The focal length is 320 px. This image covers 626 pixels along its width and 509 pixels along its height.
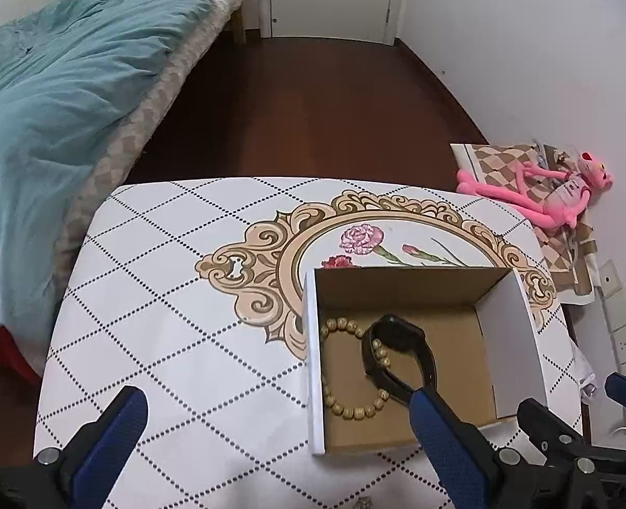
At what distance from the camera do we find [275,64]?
1561mm

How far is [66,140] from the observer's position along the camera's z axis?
27.7 centimetres

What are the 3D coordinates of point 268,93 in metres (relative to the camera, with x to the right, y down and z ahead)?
(-0.184, -0.757, 1.346)

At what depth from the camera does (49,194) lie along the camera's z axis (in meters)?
0.244

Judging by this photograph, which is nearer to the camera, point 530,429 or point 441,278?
point 530,429

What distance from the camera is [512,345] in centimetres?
22.3

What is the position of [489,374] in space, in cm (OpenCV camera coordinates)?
(16.6, 10.3, 24.6)

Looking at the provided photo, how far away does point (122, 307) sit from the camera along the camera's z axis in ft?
0.838

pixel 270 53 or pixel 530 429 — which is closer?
pixel 530 429

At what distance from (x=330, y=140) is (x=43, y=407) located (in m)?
1.162

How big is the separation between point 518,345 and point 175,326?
11.53 inches

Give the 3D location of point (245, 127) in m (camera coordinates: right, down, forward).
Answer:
(-0.251, -0.505, 1.169)

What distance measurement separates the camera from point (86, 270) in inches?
10.75

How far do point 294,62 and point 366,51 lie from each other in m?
0.583

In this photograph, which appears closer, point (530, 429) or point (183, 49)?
point (530, 429)

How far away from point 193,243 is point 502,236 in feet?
1.176

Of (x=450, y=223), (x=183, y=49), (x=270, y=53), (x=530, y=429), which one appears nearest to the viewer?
(x=530, y=429)

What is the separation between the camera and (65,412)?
191 mm

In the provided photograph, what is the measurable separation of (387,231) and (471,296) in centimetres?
11.0

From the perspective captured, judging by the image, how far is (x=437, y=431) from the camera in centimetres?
8.3

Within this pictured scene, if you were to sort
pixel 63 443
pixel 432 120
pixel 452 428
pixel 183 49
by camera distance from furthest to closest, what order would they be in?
pixel 432 120, pixel 183 49, pixel 63 443, pixel 452 428

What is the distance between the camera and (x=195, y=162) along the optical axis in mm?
1039

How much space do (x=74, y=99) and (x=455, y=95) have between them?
1.588 metres
